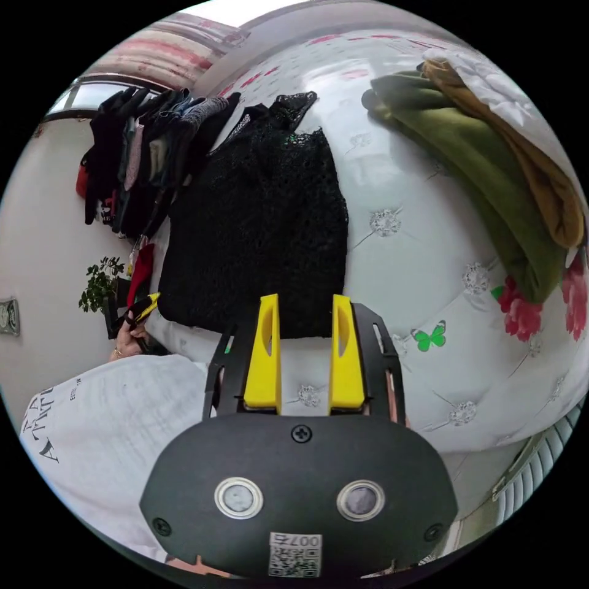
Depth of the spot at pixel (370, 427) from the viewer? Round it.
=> around 4 centimetres
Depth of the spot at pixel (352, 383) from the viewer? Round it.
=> around 6 centimetres
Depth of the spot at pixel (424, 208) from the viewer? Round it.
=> around 15 centimetres
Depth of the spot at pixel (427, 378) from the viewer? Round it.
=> around 14 centimetres
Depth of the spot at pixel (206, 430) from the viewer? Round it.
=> around 4 centimetres
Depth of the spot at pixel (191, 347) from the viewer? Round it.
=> around 38 centimetres
